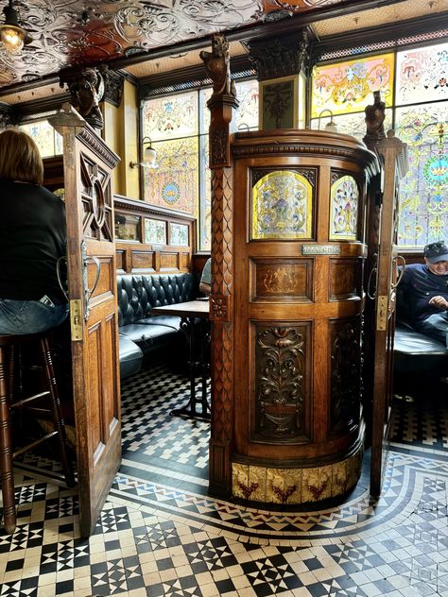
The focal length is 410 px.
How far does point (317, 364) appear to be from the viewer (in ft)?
6.71

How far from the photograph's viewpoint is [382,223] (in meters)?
1.96

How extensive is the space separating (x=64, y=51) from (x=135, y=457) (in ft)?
20.2

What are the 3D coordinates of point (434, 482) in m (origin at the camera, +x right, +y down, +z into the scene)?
(1.18, 1.03, 2.29)

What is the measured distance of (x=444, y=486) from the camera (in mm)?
2250

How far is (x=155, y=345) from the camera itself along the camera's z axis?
161 inches

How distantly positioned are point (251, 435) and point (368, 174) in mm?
1586

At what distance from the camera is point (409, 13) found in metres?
5.12

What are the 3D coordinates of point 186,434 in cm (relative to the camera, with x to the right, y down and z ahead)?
(-27, 98, 295)

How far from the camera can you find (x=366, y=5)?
4.73 m

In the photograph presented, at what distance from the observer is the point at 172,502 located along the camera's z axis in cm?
208

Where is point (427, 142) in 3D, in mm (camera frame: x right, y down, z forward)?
(2626, -2016, 5273)

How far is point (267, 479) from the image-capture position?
2.05 metres

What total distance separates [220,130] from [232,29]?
450 centimetres

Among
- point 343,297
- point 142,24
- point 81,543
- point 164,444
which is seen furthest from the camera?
point 142,24

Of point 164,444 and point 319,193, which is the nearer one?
point 319,193

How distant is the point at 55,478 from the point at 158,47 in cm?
594

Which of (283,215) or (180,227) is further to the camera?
(180,227)

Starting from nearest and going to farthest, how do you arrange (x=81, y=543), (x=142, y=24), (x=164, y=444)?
(x=81, y=543) < (x=164, y=444) < (x=142, y=24)

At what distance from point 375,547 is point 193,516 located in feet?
2.70

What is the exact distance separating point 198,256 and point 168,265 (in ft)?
2.51

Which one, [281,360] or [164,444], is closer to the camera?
[281,360]

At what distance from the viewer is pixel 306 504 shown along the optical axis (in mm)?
2057
